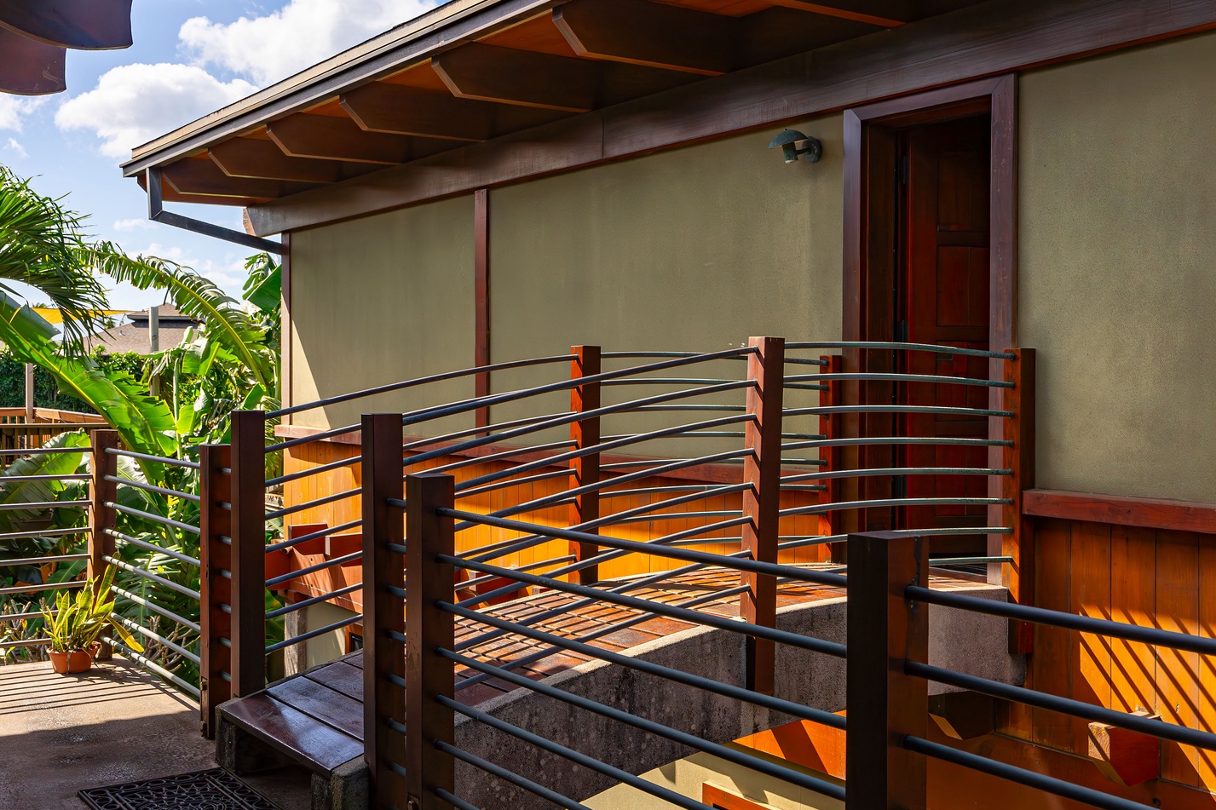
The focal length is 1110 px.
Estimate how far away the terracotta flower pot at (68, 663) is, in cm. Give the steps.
Edge pixels: (50, 659), (93, 659)
True span ≈ 21.6 cm
Span in the image = 93 − 50 = 43 px
Depth = focal length × true span / span in the image = 1110 × 21.6 / 43 = 557.6 cm
